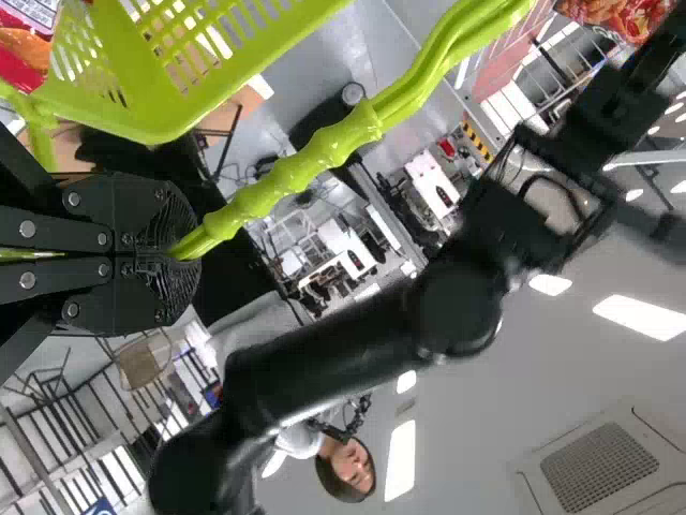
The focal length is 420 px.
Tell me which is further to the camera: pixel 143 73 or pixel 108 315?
pixel 143 73

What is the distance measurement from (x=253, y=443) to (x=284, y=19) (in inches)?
14.39

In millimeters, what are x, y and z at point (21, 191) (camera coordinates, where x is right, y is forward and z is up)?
(-105, 137, 20)

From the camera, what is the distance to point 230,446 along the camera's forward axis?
0.369m

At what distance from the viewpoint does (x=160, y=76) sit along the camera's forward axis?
1.208 feet

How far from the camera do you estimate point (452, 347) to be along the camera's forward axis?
31.3 centimetres

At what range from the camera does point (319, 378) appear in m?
0.339

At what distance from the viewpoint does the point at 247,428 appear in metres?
0.363

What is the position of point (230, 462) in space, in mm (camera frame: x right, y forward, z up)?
(-98, 369, -185)

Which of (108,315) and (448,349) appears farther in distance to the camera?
(448,349)

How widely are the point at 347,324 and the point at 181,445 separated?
0.191 metres

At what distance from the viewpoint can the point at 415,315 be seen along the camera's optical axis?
321 millimetres

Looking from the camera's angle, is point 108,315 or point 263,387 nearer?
point 108,315

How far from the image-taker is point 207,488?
36.0cm

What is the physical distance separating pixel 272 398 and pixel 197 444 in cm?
9.1

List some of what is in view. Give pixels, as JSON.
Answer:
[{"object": "handle", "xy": [289, 177]}]

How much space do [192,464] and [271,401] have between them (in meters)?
0.097

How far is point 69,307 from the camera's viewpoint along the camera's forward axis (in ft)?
0.522
